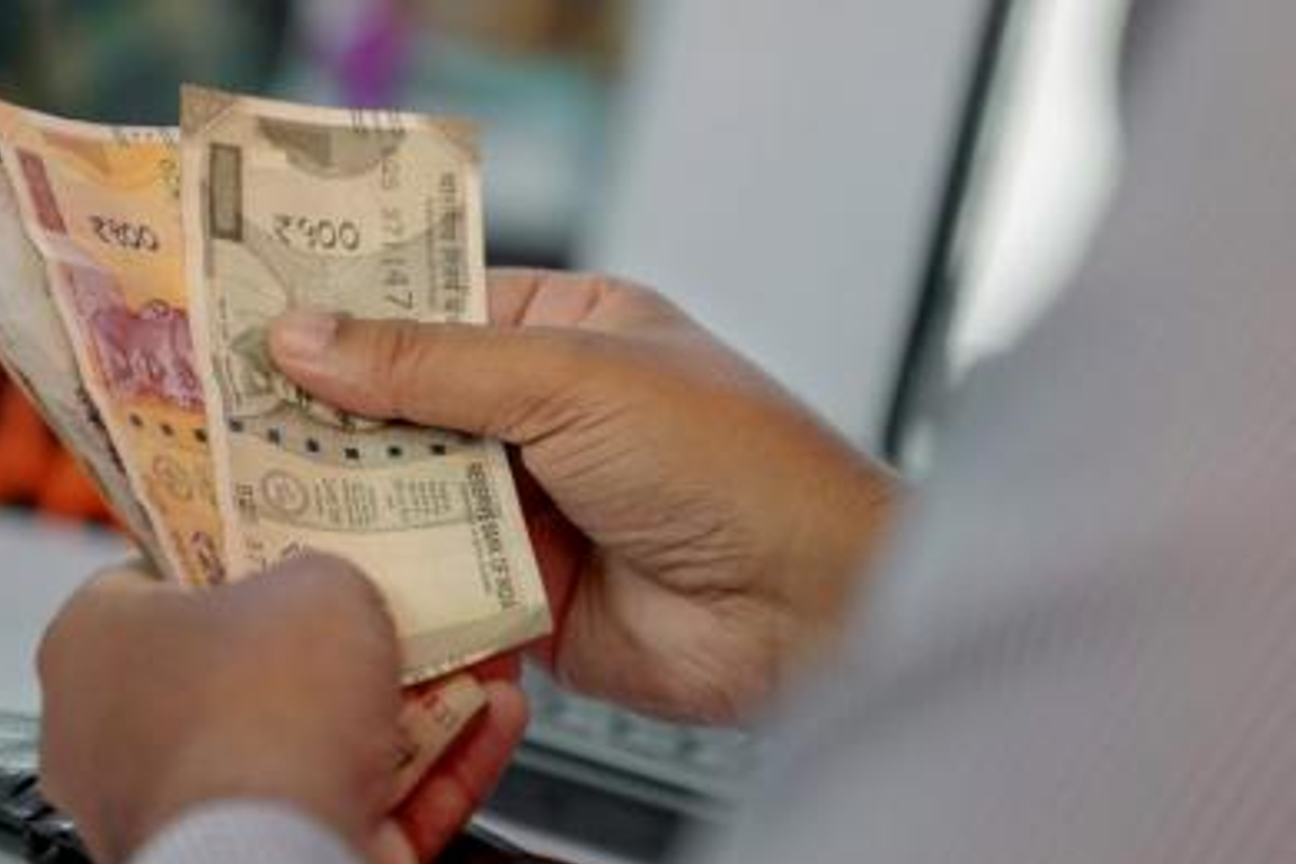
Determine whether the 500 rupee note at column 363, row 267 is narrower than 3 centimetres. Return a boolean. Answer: False
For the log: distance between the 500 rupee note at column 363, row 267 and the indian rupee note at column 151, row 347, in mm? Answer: About 51 millimetres.
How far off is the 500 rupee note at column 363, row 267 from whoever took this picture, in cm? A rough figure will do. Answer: It's roughly 82 centimetres from the lens.
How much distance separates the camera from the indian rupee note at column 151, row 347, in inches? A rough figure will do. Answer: That's 32 inches.
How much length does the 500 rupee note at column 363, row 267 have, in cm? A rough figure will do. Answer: Roughly 13 centimetres.
